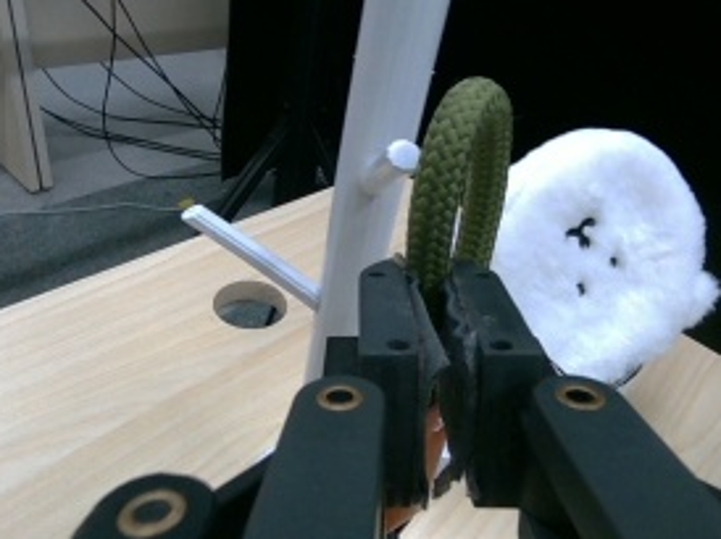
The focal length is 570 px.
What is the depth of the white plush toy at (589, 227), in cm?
30.9
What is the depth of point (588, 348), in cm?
29.3
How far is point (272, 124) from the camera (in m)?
1.475
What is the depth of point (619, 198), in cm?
30.1
